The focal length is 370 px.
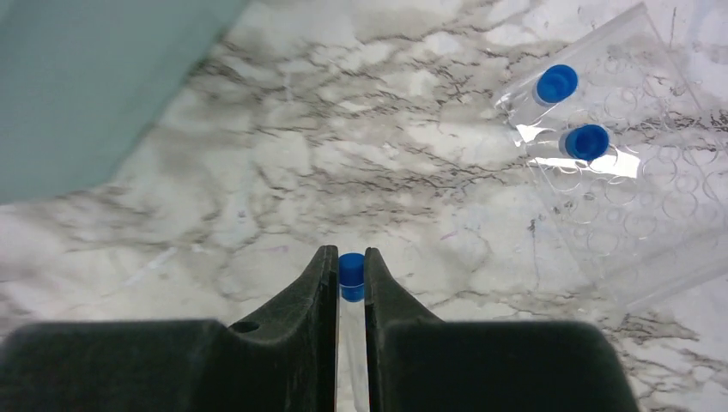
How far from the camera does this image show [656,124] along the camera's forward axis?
0.673ft

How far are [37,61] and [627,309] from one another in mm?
324

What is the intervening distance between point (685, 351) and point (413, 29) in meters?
0.25

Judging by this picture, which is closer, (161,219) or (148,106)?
(148,106)

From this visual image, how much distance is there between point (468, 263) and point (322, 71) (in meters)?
0.15

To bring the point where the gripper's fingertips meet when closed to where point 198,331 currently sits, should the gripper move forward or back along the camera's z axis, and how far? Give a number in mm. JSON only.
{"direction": "back", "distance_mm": 116}

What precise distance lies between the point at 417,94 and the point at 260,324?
191 mm

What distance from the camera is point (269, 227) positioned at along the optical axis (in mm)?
261

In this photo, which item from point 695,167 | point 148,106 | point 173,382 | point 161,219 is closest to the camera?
point 173,382

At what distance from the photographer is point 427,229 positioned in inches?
9.37

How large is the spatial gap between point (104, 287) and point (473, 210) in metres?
0.29

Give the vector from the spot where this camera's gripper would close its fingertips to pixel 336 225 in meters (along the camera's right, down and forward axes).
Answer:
(-0.014, -0.007, 0.101)

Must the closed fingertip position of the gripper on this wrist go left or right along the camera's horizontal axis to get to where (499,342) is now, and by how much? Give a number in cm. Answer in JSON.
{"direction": "right", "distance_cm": 1.7}

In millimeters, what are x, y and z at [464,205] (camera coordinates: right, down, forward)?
(61, -2, 232)

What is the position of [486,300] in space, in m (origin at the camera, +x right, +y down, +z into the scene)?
(0.076, 0.058, 0.234)

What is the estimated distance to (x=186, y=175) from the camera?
0.890 ft

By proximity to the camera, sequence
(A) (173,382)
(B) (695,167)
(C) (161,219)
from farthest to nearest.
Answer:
(C) (161,219) > (B) (695,167) > (A) (173,382)

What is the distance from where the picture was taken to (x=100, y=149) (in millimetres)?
243

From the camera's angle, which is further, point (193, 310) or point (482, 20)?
point (193, 310)

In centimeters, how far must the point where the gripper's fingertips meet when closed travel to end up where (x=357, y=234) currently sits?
9.9

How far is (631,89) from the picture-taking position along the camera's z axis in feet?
0.68

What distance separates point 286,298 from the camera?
9.3 cm

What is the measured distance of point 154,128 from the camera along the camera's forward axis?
0.27 m

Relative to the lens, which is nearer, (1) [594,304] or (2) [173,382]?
(2) [173,382]

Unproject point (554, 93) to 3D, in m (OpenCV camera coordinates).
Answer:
(0.070, -0.043, 0.139)

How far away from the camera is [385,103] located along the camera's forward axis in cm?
23.6

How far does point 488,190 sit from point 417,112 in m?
0.07
